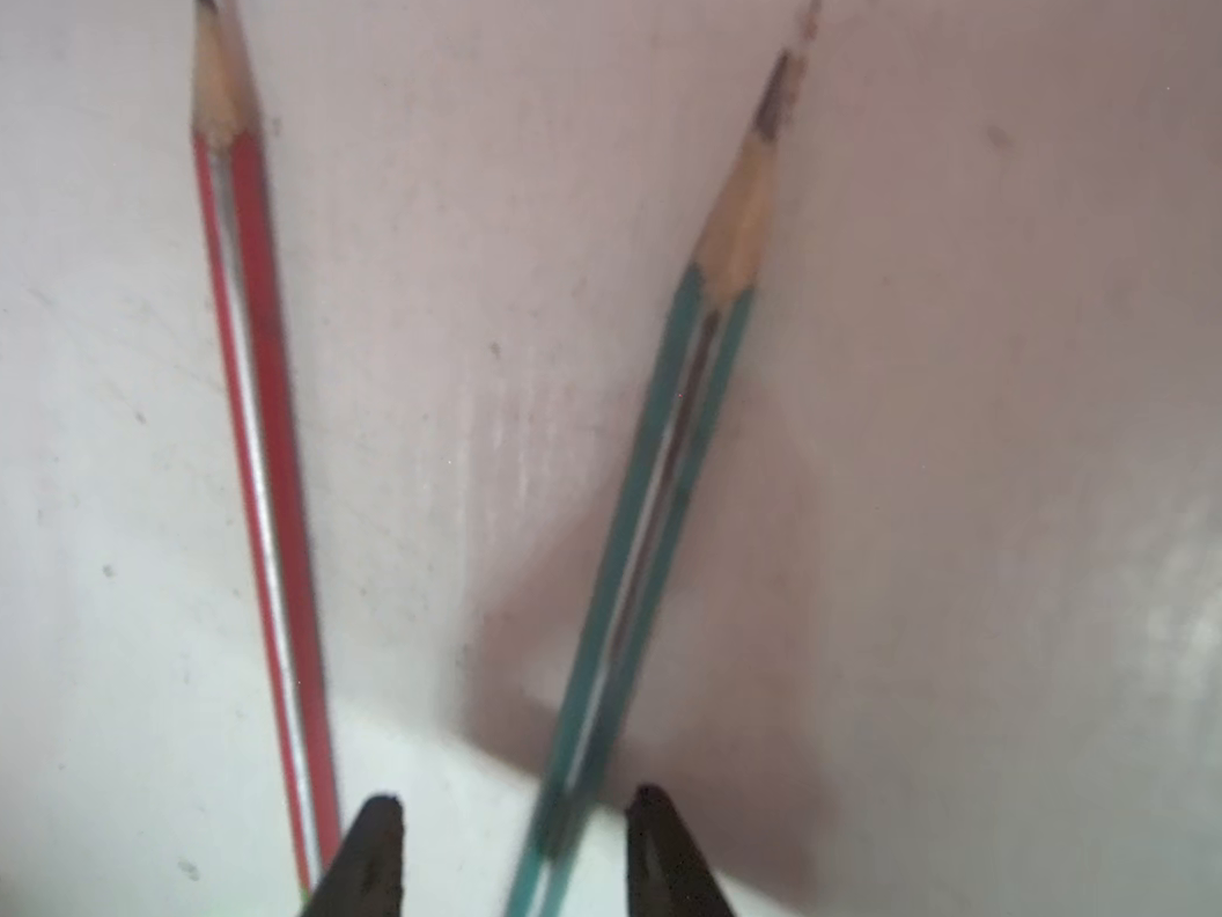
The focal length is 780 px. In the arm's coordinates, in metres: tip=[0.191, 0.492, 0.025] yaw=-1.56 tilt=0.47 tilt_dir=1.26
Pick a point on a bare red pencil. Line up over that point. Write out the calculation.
Bare red pencil: at (229, 148)
Spot straight below the gripper: (557, 782)
Error right in the picture ≈ -0.043 m
Error up in the picture ≈ 0.074 m
Picture right, in the arm's axes = (cos(yaw), sin(yaw)) = (cos(-1.56), sin(-1.56)) = (0.011, -1.000)
Picture up, in the arm's axes = (-sin(yaw), cos(yaw)) = (1.000, 0.011)
Move = error right × picture right + error up × picture up = -0.043 × (0.011, -1.000) + 0.074 × (1.000, 0.011) = (0.074, 0.044) m
New position = tip + move = (0.191, 0.492) + (0.074, 0.044) = (0.265, 0.536) m
Distance to move = √(0.074² + 0.044²) = 0.086 m
Lined up before the move (within 0.02 m)? 0.086 ≥ 0.02, so no
